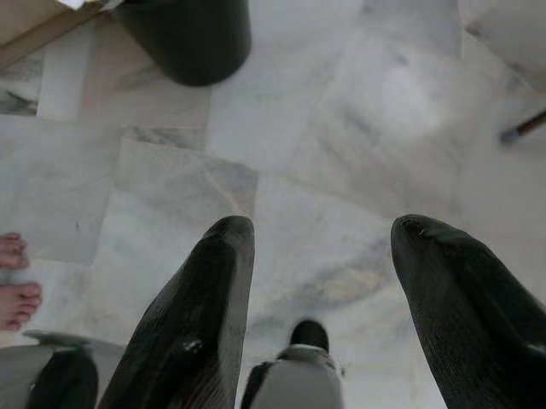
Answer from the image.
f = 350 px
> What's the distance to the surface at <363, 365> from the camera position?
about 0.636m
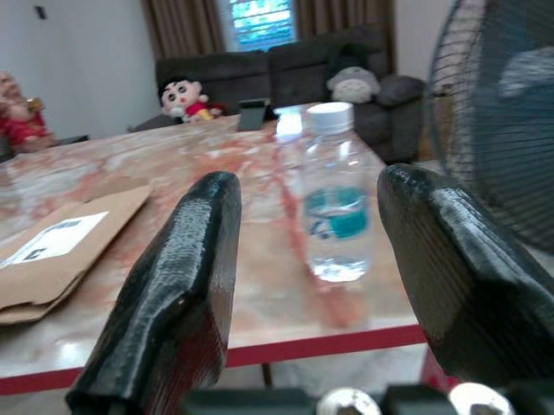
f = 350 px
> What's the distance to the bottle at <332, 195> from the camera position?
about 0.262m
